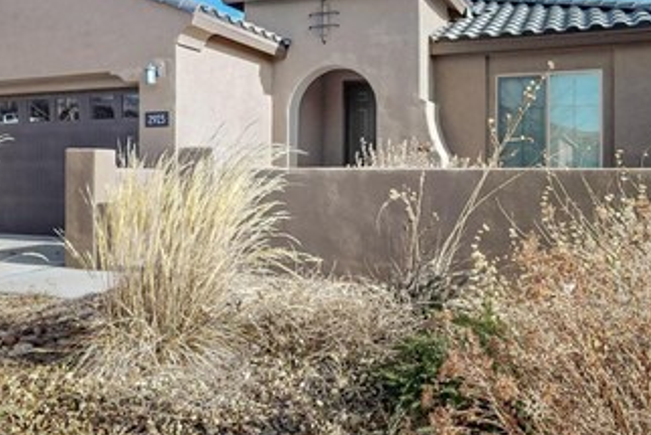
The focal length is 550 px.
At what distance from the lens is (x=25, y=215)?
430 inches

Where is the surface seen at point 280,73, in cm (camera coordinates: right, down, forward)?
(-97, -311, 1160)

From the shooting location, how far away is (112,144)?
10.3 meters

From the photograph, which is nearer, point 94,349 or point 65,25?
point 94,349

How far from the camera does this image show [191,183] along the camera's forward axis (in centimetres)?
479

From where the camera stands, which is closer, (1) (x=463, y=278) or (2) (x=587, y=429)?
(2) (x=587, y=429)

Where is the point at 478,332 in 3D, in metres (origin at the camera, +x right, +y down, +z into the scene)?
(0.94, 0.69, 3.51)

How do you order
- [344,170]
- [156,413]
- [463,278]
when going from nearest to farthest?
[156,413] < [463,278] < [344,170]

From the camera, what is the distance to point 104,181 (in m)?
7.35

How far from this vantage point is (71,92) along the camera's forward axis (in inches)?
415

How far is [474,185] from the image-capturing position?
6.29 m

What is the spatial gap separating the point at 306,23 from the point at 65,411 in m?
9.41

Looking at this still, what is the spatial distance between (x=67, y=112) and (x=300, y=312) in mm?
8309

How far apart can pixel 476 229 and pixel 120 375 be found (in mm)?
4130

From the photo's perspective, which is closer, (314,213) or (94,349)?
(94,349)

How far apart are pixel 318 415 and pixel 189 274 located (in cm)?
146

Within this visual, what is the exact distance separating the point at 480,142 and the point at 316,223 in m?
5.77

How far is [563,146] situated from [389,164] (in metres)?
4.42

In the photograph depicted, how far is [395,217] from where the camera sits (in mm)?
6716

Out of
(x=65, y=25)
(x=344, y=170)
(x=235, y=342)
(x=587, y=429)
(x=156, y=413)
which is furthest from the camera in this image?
(x=65, y=25)

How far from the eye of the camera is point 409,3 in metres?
10.6

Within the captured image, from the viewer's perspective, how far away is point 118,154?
994 cm

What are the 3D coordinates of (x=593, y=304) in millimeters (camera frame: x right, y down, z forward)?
(1335, 418, 2831)
